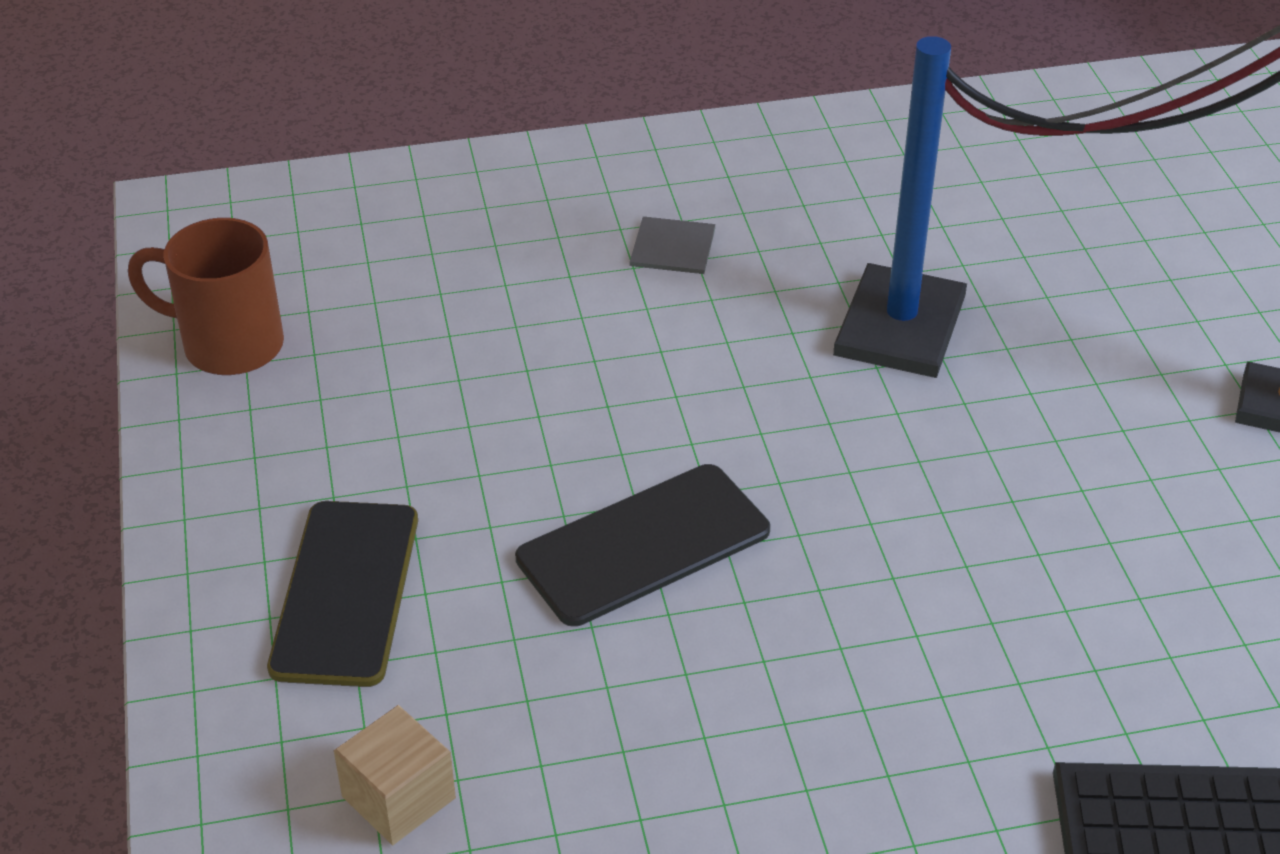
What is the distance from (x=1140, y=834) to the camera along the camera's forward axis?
1.043 m

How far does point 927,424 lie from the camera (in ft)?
4.272

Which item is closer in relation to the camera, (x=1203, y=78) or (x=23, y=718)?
(x=1203, y=78)

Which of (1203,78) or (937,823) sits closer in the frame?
(937,823)

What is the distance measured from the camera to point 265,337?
4.378 feet

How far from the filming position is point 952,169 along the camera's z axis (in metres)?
1.513

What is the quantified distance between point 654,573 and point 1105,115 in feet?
2.057

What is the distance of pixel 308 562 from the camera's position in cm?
120.1

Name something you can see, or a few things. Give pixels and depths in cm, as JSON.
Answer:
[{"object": "tile", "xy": [672, 245], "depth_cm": 143.7}, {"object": "block", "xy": [395, 774], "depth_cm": 103.9}]

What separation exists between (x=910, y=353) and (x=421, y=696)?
427 mm

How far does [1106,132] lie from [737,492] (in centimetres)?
32.5

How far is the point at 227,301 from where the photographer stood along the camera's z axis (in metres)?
1.296

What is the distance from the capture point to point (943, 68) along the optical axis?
1.216 metres

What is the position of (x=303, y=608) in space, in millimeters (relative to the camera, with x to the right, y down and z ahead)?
(-205, 110, 1173)

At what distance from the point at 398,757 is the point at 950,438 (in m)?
0.452

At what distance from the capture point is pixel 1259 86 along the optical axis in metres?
1.158

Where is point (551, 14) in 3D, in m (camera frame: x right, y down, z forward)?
(-0.129, -0.603, 2.820)
